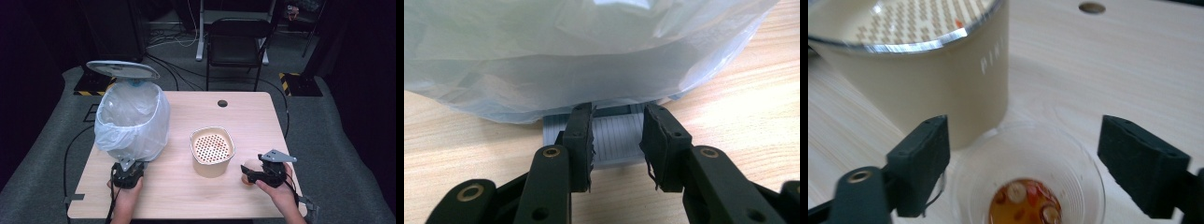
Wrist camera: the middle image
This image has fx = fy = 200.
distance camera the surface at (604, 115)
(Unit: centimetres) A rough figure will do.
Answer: 11 centimetres.
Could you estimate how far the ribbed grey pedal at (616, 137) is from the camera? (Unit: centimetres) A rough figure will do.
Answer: 10 centimetres.
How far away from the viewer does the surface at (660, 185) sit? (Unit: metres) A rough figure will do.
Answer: 0.08 metres.
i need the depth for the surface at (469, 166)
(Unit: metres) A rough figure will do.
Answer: 0.12 metres.
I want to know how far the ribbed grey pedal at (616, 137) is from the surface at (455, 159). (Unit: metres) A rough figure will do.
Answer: 0.10 metres.
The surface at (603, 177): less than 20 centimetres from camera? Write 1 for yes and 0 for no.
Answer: 1
